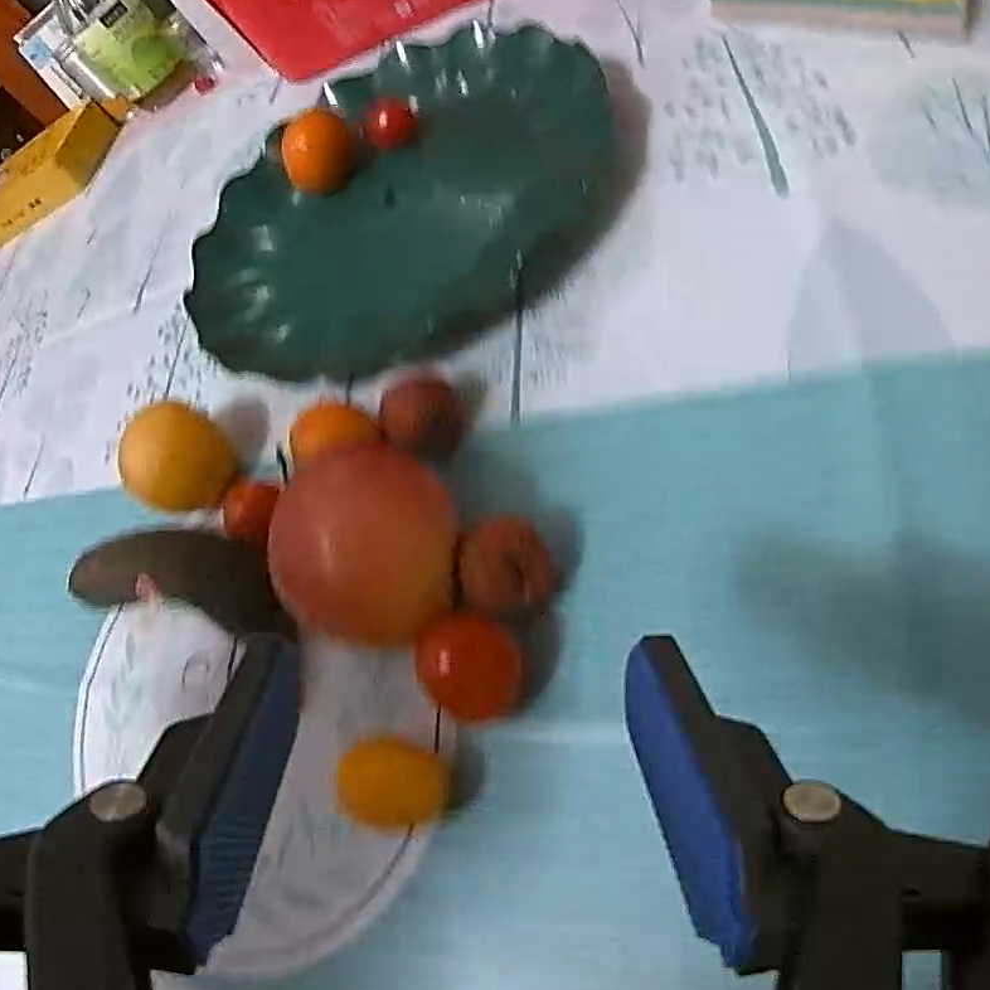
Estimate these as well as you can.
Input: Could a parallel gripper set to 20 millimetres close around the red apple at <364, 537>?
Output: no
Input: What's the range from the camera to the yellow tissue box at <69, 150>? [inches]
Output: The range from the camera to the yellow tissue box at <69, 150> is 24.8 inches.
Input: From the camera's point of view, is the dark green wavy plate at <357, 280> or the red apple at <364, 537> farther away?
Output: For the red apple at <364, 537> versus the dark green wavy plate at <357, 280>, the deeper object is the dark green wavy plate.
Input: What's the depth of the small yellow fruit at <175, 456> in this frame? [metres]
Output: In this image, the depth of the small yellow fruit at <175, 456> is roughly 0.318 metres.
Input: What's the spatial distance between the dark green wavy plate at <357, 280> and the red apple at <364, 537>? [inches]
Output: distance from the dark green wavy plate at <357, 280> to the red apple at <364, 537> is roughly 7.0 inches
